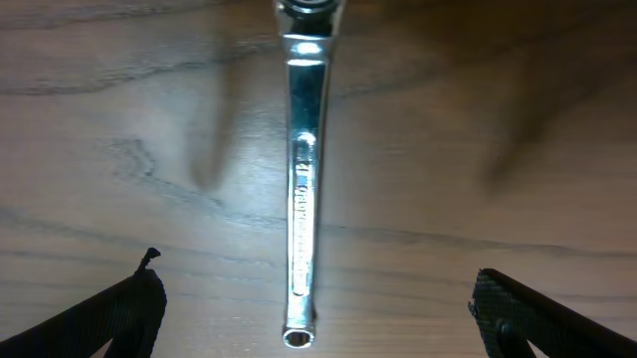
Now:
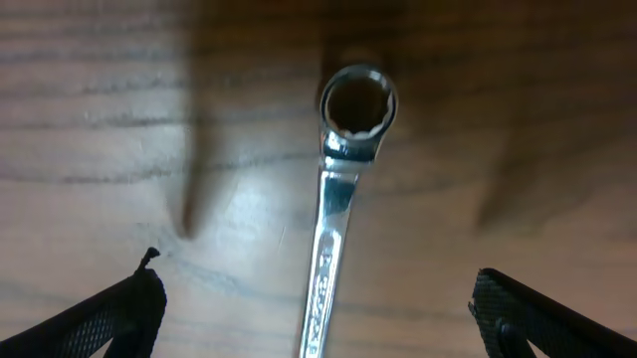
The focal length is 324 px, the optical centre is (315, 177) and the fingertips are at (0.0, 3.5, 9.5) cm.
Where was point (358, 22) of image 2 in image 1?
out of view
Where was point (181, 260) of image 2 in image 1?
[162, 179]
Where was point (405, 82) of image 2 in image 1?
out of view
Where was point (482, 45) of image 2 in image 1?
out of view
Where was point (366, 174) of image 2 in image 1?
[339, 65]
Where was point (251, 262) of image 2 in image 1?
[231, 178]
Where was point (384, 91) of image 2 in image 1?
out of view
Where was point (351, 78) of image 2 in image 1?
out of view
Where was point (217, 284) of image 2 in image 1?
[201, 206]
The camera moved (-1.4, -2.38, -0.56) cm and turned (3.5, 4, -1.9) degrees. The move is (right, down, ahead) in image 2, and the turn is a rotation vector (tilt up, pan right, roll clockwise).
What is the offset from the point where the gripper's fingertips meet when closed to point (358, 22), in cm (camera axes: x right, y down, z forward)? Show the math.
Match in image 1: out of view, so can't triangulate
Depth ≈ 7.6 cm
Right of the camera = (x - centre x) · depth / focal length = (358 - 315) · 7.6 / 324 = 1.0 cm
Down from the camera = (y - centre y) · depth / focal length = (22 - 177) · 7.6 / 324 = -3.6 cm
Offset = (right, down, depth) - fingertips = (1.0, -3.6, 7.6) - (0.0, 3.5, 9.5) = (1.0, -7.1, -1.9) cm
Between the fingers? no
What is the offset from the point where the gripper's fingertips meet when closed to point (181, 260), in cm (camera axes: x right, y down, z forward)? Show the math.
Match in image 1: (162, 179)
Lens distortion: small
Without the rotation = (162, 179) rotated by (-3.5, -4, 1.9) degrees = (133, 194)
Shift in y = 194 - 260 = -66 px
Pixels from centre = 194 - 177 = 17 px
Depth = (focal length · move down - pixels from centre · move ahead) / shift = (324 · (-2.38) - 17 · (-0.56)) / (-66) = (-771.12 - (-9.52)) / (-66) = -761.6 / (-66) = 11.5 cm
Right of the camera = (x - centre x) · depth / focal length = (181 - 315) · 11.5 / 324 = -4.8 cm
Down from the camera = (y - centre y) · depth / focal length = (260 - 177) · 11.5 / 324 = 2.9 cm
Offset = (right, down, depth) - fingertips = (-4.8, 2.9, 11.5) - (0.0, 3.5, 9.5) = (-4.8, -0.6, 2.0) cm
Between the fingers? no
